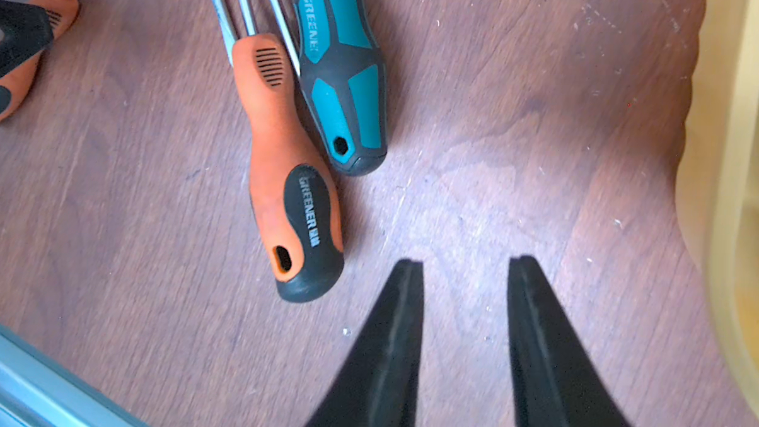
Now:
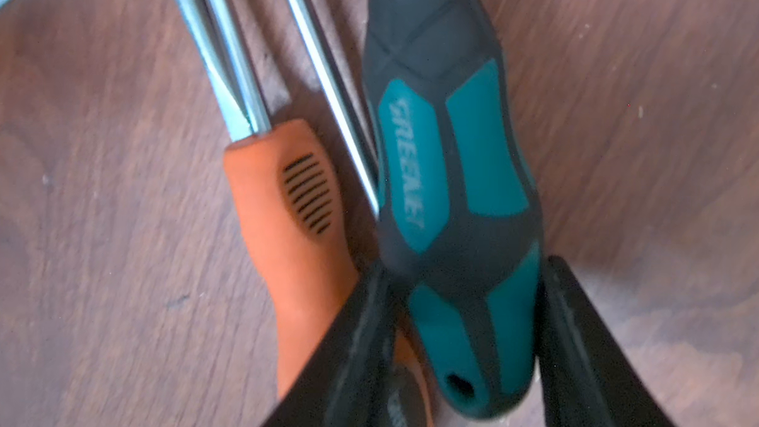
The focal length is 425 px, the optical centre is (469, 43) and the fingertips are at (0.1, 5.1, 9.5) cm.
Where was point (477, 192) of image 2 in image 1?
[343, 35]
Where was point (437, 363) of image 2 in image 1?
[329, 131]
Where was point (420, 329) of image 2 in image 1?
[314, 113]
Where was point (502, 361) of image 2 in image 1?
[360, 124]
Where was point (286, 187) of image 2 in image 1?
[256, 59]
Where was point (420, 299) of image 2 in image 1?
[317, 89]
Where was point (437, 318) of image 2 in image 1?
[326, 97]
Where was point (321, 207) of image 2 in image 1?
[275, 74]
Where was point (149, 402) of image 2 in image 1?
[169, 255]
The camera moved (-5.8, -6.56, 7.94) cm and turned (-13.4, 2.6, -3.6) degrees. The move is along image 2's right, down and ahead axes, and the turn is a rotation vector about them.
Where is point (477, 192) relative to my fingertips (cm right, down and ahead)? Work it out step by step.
Same point in image 1: (343, 35)
Lens distortion: small
Corrected for the turn = (343, 35) rotated by (13.4, -2.6, 3.6) degrees = (321, -77)
Parallax in y = -77 − 192 = -269 px
Pixels from centre = -77 − 43 = -120 px
Depth = (focal length × move down − pixels from centre × move ahead) / parallax = (425 × (-6.56) − (-120) × 7.94) / (-269) = (-2788 − (-952.8)) / (-269) = -1835.2 / (-269) = 6.8 cm
Right of the camera ≈ 0.1 cm
Down from the camera ≈ 2.2 cm
Offset = (right, down, depth) − fingertips = (0.1, 2.2, 6.8) − (0.1, 5.1, 9.5) = (0.0, -2.9, -2.7) cm
Between the fingers? no
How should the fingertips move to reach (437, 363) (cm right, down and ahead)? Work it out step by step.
Same point in image 1: (329, 131)
Lens distortion: small
Corrected for the turn = (329, 131) rotated by (13.4, -2.6, 3.6) degrees = (308, 22)
Parallax in y = 22 − 363 = -341 px
Pixels from centre = 22 − 43 = -21 px
Depth = (focal length × move down − pixels from centre × move ahead) / parallax = (425 × (-6.56) − (-21) × 7.94) / (-341) = (-2788 − (-166.74)) / (-341) = -2621.26 / (-341) = 7.7 cm
Right of the camera ≈ -0.6 cm
Down from the camera ≈ 5.4 cm
Offset = (right, down, depth) − fingertips = (-0.6, 5.4, 7.7) − (0.1, 5.1, 9.5) = (-0.7, 0.3, -1.8) cm
Between the fingers? yes
